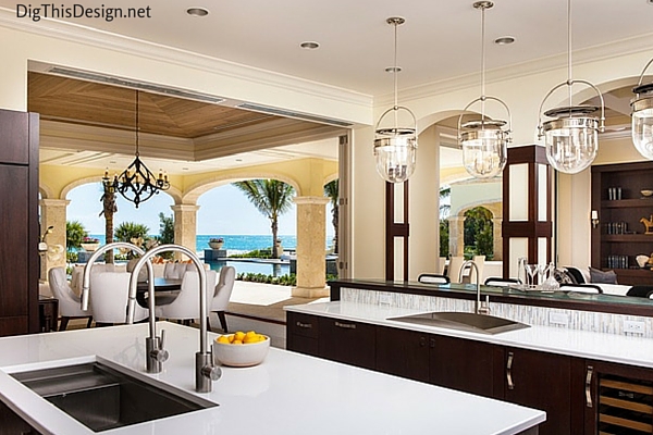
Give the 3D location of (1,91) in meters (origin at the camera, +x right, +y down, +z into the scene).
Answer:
(-2.27, -0.88, 4.19)

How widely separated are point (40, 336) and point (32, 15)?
2.44 meters

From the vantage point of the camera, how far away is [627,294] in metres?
5.05

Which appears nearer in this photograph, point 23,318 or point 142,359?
point 142,359

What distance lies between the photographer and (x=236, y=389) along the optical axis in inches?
76.2

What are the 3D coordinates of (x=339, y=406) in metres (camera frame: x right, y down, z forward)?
(0.04, 0.56, 1.76)

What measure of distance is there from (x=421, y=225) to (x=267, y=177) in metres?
5.42

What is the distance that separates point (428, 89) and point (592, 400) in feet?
13.9

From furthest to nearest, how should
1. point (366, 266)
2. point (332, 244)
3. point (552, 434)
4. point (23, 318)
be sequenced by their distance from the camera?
point (332, 244) > point (366, 266) > point (23, 318) > point (552, 434)

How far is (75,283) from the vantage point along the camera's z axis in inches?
298

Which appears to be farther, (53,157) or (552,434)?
(53,157)

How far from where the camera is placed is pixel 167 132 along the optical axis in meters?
9.36

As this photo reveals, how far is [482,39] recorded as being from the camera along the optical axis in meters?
4.81

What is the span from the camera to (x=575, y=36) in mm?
4730

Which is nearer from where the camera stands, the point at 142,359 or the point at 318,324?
the point at 142,359

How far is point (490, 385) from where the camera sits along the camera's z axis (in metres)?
3.11

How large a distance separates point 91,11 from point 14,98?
827 mm

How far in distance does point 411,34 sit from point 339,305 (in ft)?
7.13

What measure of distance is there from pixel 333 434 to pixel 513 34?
401 centimetres

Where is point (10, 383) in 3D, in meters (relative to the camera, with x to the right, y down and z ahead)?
(-1.07, 0.56, 2.03)

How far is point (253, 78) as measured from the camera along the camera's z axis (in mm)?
5750

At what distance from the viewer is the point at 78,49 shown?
455 cm

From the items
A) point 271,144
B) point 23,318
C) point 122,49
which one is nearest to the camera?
point 23,318
